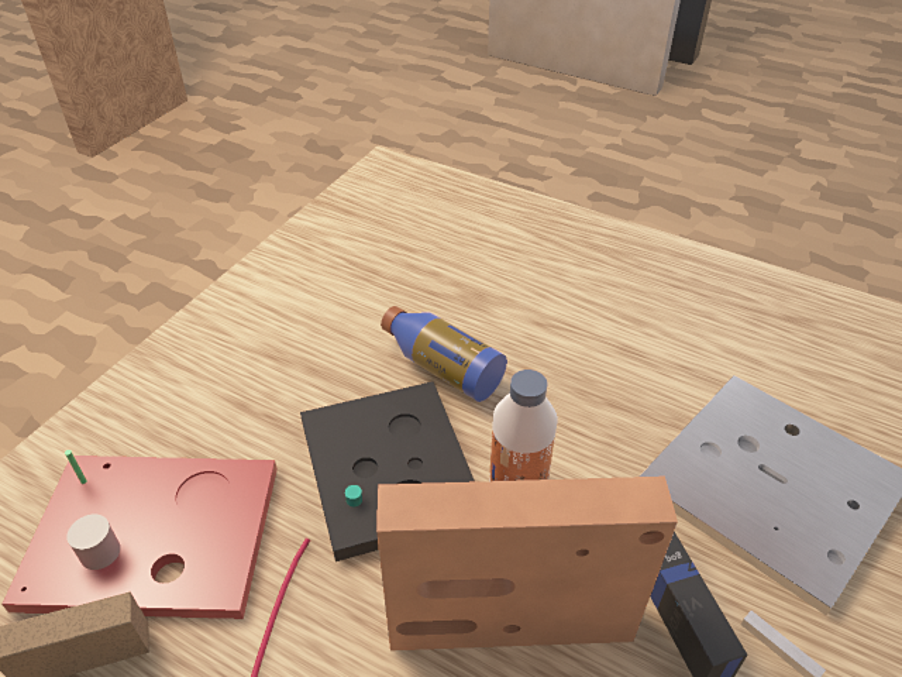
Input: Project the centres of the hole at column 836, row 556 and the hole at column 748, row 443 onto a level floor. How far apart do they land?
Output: 129 millimetres
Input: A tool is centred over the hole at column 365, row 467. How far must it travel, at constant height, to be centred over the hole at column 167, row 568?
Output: 188 millimetres
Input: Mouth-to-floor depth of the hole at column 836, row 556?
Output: 6 millimetres
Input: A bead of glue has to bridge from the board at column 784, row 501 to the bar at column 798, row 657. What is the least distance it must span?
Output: 45 millimetres
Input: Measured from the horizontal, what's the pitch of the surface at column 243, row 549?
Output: 0°
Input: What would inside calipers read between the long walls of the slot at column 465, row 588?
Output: 26 millimetres
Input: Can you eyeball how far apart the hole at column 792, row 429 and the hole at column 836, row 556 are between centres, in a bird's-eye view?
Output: 139 millimetres
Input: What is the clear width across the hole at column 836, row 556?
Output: 15 millimetres
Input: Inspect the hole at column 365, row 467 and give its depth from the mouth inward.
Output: 5 millimetres
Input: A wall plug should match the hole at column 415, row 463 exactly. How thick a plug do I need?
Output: 14 millimetres
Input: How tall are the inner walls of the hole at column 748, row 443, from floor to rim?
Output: 8 millimetres
